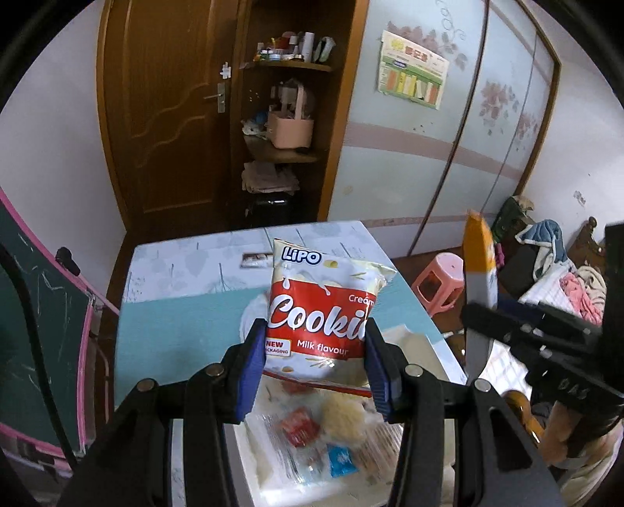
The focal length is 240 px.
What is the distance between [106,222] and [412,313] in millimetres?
1646

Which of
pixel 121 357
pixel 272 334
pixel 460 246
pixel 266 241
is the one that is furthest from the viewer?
pixel 460 246

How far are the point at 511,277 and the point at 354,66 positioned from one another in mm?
2083

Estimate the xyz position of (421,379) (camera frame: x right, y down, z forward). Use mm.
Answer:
(37, 39, 68)

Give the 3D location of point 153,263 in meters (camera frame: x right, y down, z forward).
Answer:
(-0.379, -0.002, 0.490)

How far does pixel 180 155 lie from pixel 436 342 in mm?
1578

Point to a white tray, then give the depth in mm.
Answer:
[268, 467], 224 mm

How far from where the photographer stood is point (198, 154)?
4.170 feet

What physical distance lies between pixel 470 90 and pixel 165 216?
6.912ft

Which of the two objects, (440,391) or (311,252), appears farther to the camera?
(311,252)

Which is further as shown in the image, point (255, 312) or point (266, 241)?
point (266, 241)

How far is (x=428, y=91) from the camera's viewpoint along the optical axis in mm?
800

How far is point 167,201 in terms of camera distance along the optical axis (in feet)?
4.606

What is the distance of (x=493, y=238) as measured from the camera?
6.234 feet

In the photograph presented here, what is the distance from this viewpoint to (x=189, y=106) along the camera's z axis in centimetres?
103.3

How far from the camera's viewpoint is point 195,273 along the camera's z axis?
49.2 centimetres

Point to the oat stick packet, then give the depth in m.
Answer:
(478, 273), 0.126 m

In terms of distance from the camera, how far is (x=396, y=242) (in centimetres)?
151.8

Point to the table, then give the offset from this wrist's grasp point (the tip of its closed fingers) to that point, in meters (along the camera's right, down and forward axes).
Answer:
(187, 323), offset (-0.233, 0.078, 0.272)

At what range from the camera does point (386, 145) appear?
3.196ft
